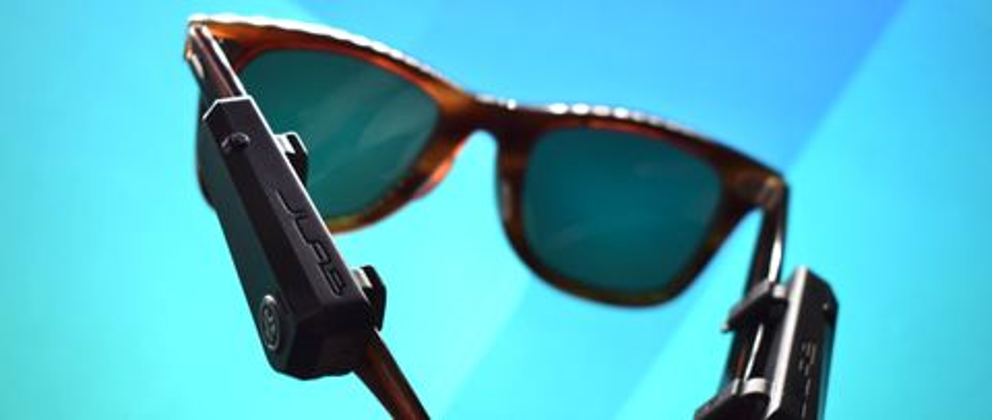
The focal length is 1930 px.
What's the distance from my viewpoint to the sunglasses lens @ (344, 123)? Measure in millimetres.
Maybe 410 millimetres.

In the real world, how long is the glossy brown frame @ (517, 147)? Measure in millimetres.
About 146 millimetres, I think.

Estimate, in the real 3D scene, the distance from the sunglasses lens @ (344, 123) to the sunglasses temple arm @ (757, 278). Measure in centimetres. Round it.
I get 10 centimetres.

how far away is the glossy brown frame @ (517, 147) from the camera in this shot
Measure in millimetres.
It's 454 millimetres away.

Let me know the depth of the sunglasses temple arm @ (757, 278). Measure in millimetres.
About 432 millimetres from the camera.

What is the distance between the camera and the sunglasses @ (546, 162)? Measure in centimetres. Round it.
About 46 centimetres.

